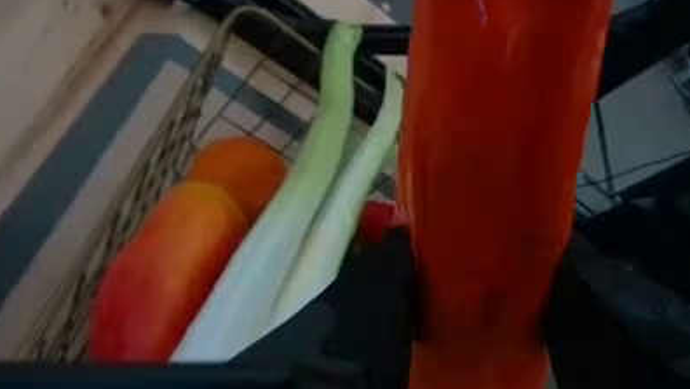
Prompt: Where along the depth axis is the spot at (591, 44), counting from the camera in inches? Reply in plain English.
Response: Maybe 2.8 inches.

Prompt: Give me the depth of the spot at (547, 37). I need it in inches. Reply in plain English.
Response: Its depth is about 2.7 inches.

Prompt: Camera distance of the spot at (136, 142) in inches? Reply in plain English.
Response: It's 16.3 inches away.

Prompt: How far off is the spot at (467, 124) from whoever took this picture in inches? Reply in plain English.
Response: The spot at (467, 124) sits about 3.0 inches away.

